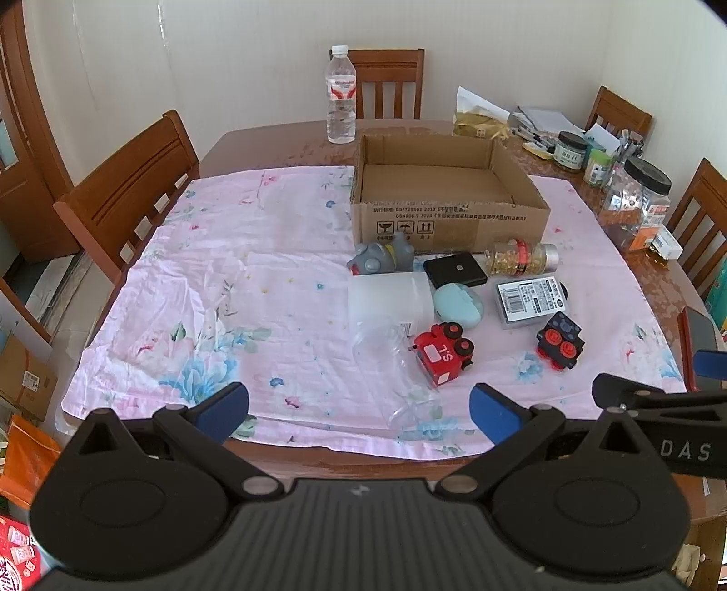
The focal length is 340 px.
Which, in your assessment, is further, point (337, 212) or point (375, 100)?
point (375, 100)

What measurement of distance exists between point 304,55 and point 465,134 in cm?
92.7

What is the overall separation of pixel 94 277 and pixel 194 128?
1067mm

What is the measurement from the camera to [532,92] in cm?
121.1

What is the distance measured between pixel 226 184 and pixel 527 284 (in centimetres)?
52.9

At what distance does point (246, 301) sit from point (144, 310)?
148mm

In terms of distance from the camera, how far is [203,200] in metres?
0.537

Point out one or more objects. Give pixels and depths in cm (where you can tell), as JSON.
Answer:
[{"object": "clear cup", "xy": [391, 368]}, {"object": "pill bottle", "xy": [520, 258], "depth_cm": 37.0}, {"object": "white container", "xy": [390, 300], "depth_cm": 32.6}, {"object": "black case", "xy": [453, 269], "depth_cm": 39.8}, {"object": "water bottle", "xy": [341, 109]}, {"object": "labelled flat box", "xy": [530, 303], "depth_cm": 34.7}]

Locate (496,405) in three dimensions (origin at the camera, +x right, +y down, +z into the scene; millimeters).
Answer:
(50, 37, 114)

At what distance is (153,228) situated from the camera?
0.502 metres

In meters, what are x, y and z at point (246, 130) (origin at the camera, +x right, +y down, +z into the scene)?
(-0.302, -0.467, 0.780)

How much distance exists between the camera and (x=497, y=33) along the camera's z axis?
101.2 cm

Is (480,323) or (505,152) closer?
(480,323)

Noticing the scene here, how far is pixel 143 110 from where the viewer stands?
46.66 inches

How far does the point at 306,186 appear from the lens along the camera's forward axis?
1.795ft

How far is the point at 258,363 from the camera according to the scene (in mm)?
327

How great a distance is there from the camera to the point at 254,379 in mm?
315

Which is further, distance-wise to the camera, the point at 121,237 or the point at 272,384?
the point at 121,237
